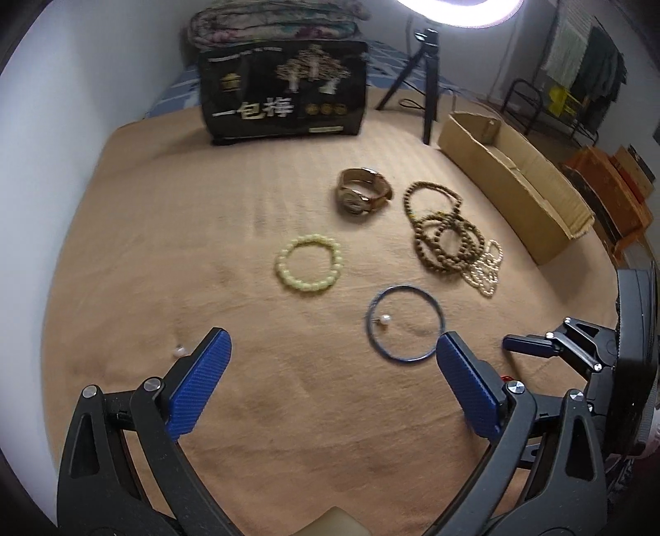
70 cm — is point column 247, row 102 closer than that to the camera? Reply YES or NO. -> YES
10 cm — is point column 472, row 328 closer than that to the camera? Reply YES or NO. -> NO
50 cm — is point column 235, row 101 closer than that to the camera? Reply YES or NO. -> YES
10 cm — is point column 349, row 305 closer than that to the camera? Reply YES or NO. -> NO
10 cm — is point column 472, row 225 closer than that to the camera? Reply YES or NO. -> NO
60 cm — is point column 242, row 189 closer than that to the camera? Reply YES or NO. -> YES
